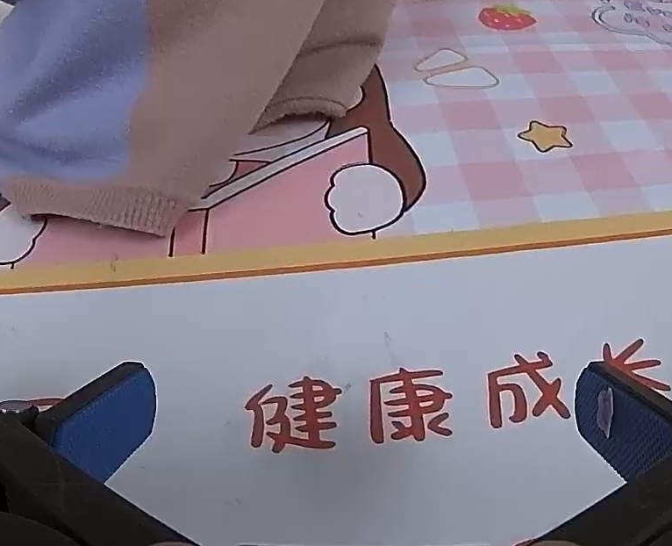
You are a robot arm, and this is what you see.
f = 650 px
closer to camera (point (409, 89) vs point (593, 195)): point (593, 195)
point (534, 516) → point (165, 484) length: 11 cm
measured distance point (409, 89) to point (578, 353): 18 cm
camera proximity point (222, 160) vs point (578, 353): point (578, 353)
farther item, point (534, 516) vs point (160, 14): point (160, 14)
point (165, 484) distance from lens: 19 cm
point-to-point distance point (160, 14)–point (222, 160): 7 cm
